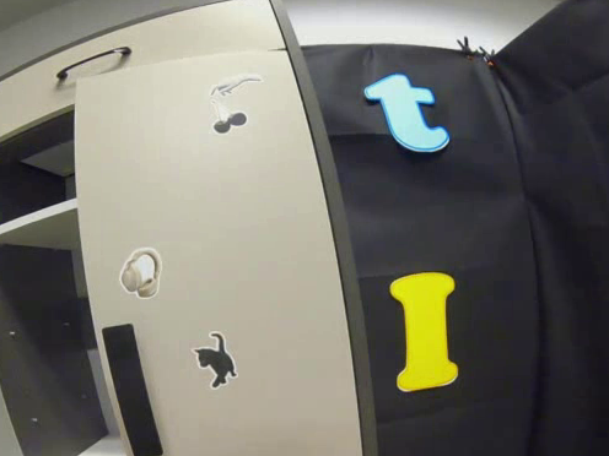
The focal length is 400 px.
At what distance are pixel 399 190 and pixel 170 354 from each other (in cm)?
77.1

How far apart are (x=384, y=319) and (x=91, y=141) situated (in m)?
0.77

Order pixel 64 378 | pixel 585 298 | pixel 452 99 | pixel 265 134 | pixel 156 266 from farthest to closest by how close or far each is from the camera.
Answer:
1. pixel 452 99
2. pixel 585 298
3. pixel 64 378
4. pixel 265 134
5. pixel 156 266

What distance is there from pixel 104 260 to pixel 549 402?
111.3cm

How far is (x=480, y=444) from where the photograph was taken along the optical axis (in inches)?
33.53

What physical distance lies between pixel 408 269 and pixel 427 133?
0.43 meters

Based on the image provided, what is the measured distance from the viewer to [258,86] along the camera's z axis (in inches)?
17.09

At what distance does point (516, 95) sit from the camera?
3.314ft

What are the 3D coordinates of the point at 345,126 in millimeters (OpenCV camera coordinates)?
(111, -308, 1012)

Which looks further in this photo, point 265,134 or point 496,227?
point 496,227

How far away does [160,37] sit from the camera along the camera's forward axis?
1.533ft

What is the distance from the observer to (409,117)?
1.03m

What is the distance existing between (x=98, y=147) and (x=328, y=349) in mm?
354

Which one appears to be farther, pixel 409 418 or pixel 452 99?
pixel 452 99

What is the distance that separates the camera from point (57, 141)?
53.2cm

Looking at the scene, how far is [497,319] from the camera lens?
92.5 cm

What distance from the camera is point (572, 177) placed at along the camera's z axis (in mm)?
819

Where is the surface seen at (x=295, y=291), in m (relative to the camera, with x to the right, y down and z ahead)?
(-0.009, 0.071, 0.384)

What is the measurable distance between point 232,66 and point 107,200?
0.23 m

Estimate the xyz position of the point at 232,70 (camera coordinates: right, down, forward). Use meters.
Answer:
(-0.077, -0.220, 0.435)

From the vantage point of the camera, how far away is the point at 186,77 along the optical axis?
1.393 feet

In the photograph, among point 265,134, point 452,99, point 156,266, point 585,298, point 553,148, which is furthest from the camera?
point 452,99
